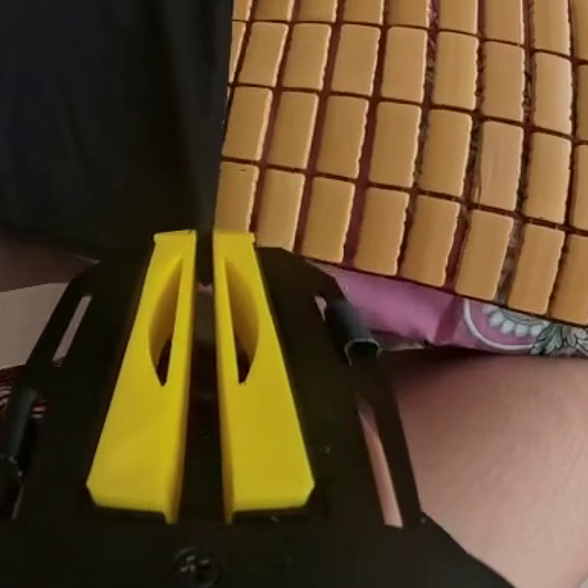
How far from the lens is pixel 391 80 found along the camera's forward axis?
7.28 inches

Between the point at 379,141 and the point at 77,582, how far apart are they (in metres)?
0.19

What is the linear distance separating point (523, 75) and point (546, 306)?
0.10m

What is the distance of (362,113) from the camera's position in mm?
189

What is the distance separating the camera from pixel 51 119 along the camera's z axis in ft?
0.71

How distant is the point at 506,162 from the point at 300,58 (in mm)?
110

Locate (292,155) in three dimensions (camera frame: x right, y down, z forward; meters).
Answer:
(0.001, -0.066, 0.198)

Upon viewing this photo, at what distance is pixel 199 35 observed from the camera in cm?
19.9

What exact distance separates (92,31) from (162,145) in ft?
0.32

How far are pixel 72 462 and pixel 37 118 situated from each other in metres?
0.24

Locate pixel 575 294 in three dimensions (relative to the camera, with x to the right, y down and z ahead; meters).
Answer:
(0.128, 0.004, 0.178)

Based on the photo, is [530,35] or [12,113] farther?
[12,113]

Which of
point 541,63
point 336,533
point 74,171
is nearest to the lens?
point 336,533

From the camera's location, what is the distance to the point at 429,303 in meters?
0.21

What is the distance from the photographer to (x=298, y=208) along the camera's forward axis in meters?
0.20

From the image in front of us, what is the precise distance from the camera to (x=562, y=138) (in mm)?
173

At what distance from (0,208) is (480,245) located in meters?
0.28

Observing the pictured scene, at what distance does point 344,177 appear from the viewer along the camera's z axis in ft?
0.64

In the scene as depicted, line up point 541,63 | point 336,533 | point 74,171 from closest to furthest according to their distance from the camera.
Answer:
point 336,533 → point 541,63 → point 74,171

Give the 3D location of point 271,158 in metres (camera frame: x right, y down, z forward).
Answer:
(-0.010, -0.065, 0.201)

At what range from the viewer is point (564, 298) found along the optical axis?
0.18 meters

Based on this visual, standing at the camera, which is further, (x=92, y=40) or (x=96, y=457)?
(x=92, y=40)
